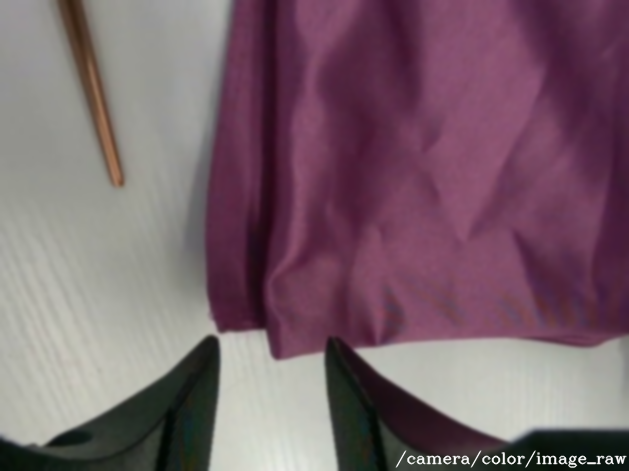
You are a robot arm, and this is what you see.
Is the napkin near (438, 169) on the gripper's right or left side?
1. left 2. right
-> 2
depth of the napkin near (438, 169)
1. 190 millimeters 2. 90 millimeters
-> 1
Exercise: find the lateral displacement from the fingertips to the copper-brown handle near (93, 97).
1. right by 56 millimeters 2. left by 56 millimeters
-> 2
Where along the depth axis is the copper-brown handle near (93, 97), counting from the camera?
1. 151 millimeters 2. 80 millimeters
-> 1
